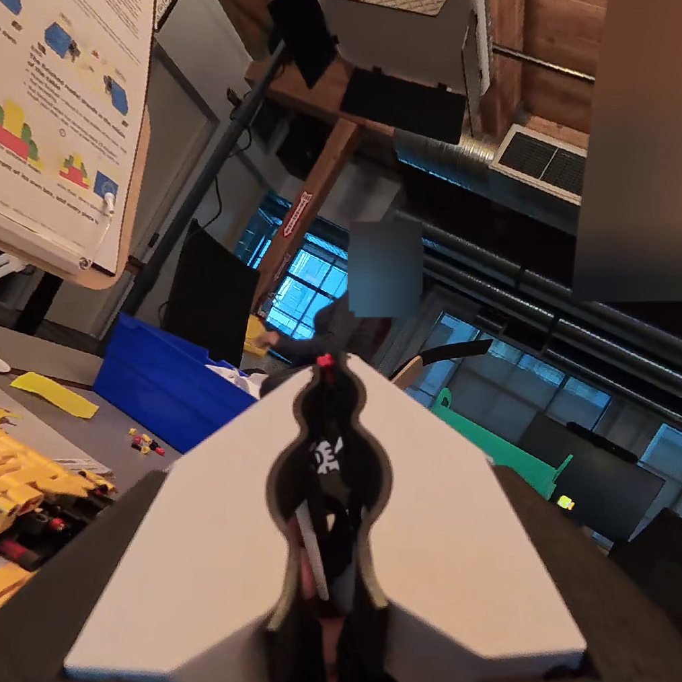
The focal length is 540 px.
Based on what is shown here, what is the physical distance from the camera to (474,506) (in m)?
0.085

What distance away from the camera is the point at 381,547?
76 millimetres

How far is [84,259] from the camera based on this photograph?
0.538m

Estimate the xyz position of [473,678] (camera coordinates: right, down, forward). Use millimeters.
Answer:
(16, 40, 59)

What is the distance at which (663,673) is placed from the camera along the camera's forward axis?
0.059 metres

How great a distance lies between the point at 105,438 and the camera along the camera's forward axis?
517 mm

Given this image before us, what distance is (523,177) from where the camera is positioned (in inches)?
145.61

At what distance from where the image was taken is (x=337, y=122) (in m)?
5.101

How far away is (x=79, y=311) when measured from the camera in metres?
4.927

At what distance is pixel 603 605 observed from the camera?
68 mm
